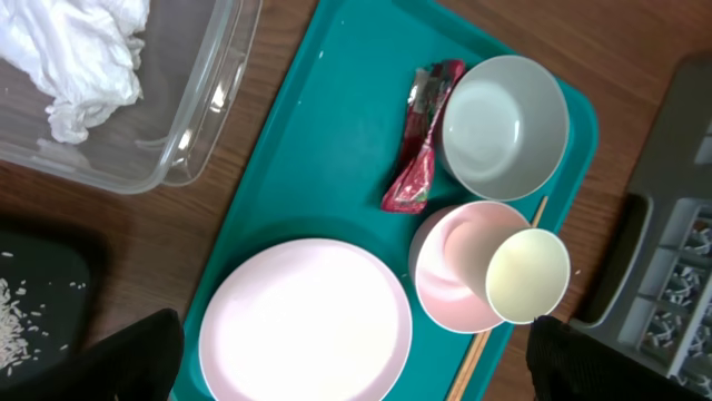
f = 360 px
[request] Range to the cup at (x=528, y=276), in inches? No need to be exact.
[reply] That's 11 inches.
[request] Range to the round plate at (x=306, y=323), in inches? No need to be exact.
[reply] That's 13 inches.
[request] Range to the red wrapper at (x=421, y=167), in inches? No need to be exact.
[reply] That's 12 inches.
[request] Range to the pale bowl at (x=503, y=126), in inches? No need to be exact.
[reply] That's 14 inches.
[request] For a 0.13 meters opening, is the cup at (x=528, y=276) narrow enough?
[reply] yes
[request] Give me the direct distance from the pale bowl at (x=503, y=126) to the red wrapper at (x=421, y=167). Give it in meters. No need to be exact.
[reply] Just about 0.11 meters.
